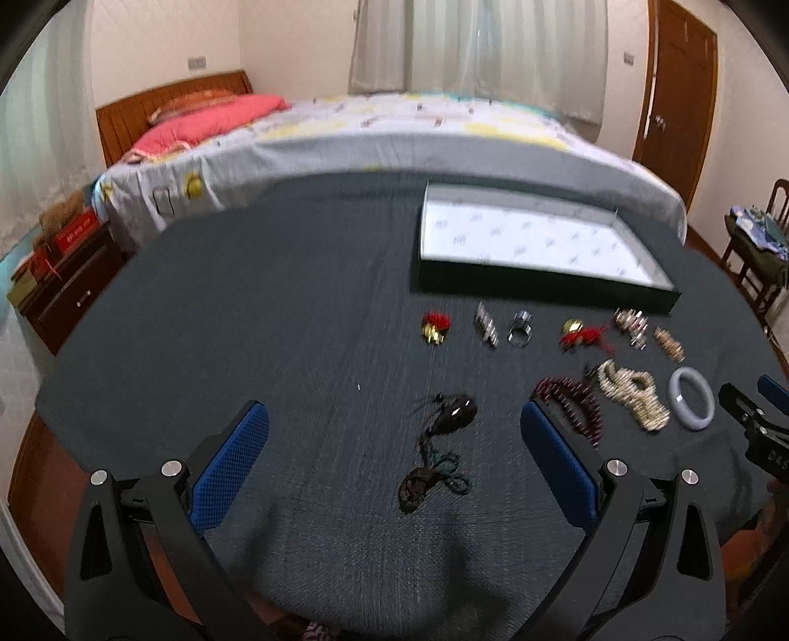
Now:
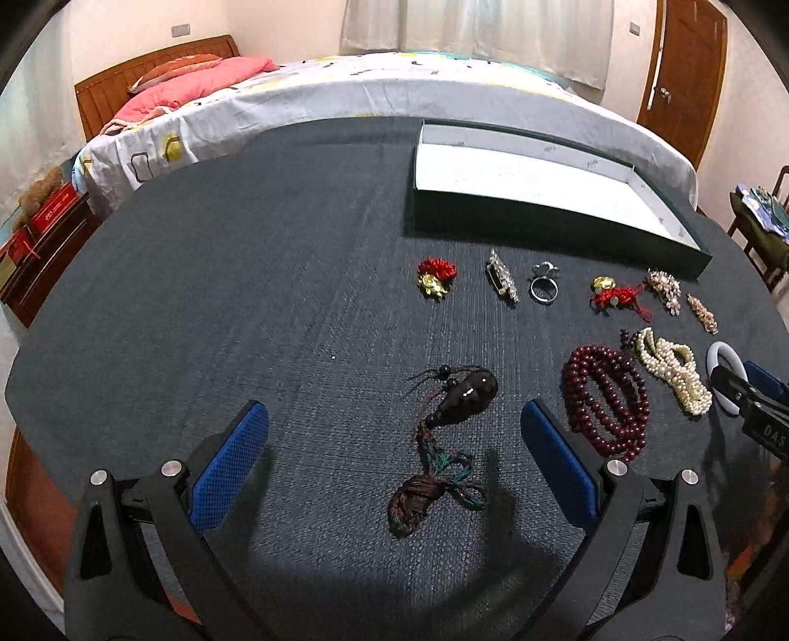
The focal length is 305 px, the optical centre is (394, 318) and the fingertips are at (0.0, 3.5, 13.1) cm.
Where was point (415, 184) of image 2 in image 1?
[420, 249]
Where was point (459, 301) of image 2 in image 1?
[452, 345]
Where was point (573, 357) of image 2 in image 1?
[538, 387]
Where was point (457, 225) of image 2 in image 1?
[453, 282]
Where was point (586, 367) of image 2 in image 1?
[549, 394]
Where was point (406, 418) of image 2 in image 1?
[412, 430]
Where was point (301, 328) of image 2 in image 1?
[332, 365]
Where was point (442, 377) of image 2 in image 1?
[438, 401]
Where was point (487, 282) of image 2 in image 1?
[475, 330]
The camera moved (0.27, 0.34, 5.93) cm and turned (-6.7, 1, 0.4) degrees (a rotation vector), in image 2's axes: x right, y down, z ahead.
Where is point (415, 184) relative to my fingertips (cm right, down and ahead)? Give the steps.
In image 1: (420, 249)
Lens distortion: too large to triangulate
Estimated depth ~ 20.8 cm
Right of the camera ~ 1.6 cm
Down from the camera ~ -9.9 cm
Offset = (right, down, depth) - fingertips = (1.6, -9.9, 20.8) - (0.0, 3.5, 13.1) = (1.6, -13.4, 7.7) cm
If I closed now, would that point be between the fingertips? no
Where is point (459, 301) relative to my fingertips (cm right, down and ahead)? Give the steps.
In image 1: (452, 345)
Lens distortion: small
Without the rotation = (452, 345) rotated by (6.7, -1, -0.4) degrees = (446, 309)
Shift in x = 446 - 459 = -13 px
Pixels from centre = 446 - 394 = 52 px
Depth = (focal length * move right - pixels from centre * move ahead) / shift = (305 * 0.27 - 52 * 5.93) / (-13) = (82.35 - 308.36) / (-13) = -226.01 / (-13) = 17.4 cm
Right of the camera = (x - centre x) * depth / focal length = (459 - 394) * 17.4 / 305 = 3.7 cm
Down from the camera = (y - centre y) * depth / focal length = (301 - 318) * 17.4 / 305 = -1.0 cm
Offset = (right, down, depth) - fingertips = (3.7, -1.0, 17.4) - (0.0, 3.5, 13.1) = (3.7, -4.5, 4.3) cm
If I closed now, would that point be between the fingertips? no
